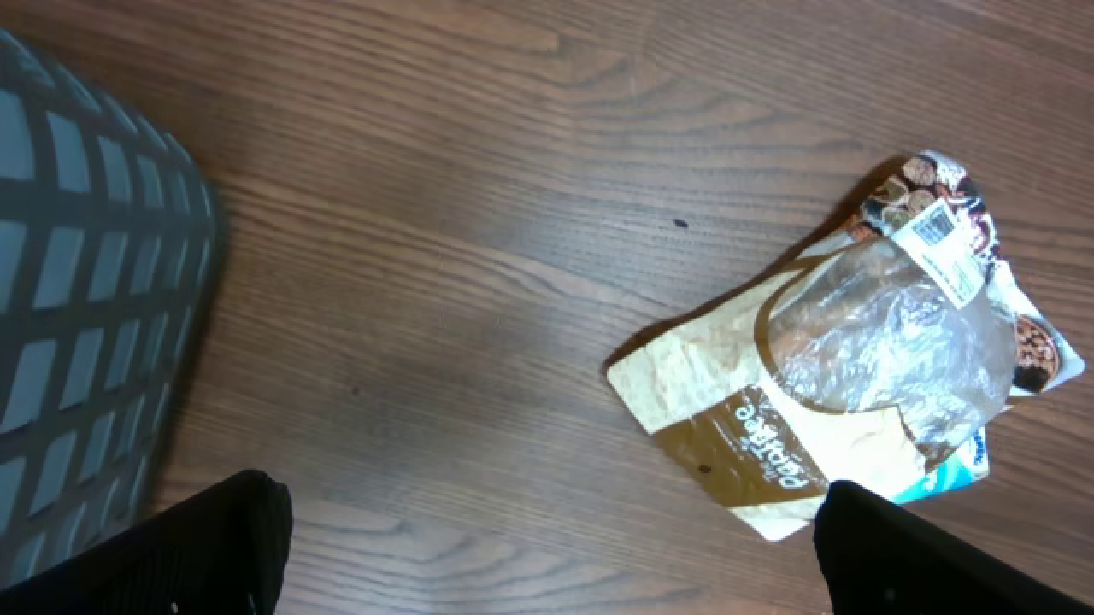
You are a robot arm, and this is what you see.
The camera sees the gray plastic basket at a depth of 175 millimeters.
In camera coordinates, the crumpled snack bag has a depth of 280 millimeters.
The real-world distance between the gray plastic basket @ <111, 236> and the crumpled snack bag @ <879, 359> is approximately 328 millimeters.
